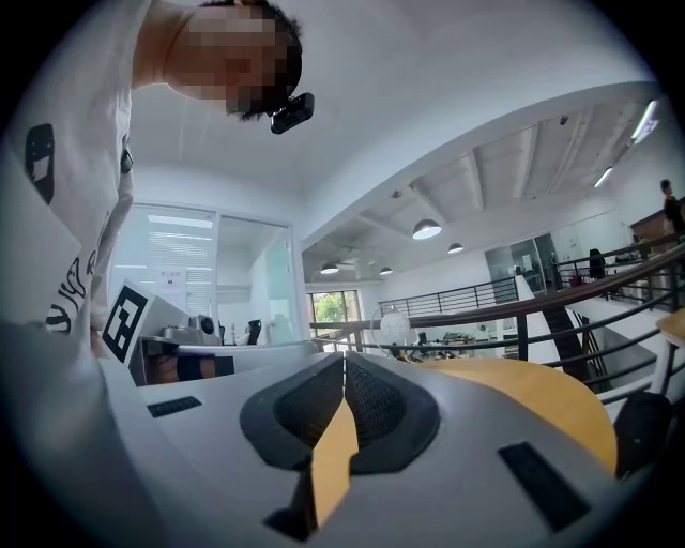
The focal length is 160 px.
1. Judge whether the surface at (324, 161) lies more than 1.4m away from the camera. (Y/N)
Y
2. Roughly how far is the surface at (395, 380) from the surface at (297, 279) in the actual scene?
The direct distance between the surface at (395, 380) and the surface at (297, 279) works out to 2.03m.
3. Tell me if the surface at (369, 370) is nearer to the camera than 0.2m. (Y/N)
Y
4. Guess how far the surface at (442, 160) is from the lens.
The surface at (442, 160) is at a depth of 1.02m.
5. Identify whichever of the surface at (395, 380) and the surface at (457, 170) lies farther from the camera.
Of the surface at (395, 380) and the surface at (457, 170), the one with the larger depth is the surface at (457, 170).
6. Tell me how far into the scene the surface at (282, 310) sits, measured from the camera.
The surface at (282, 310) appears at a camera distance of 2.14m.
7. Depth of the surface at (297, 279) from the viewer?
The camera sees the surface at (297, 279) at a depth of 2.00m.
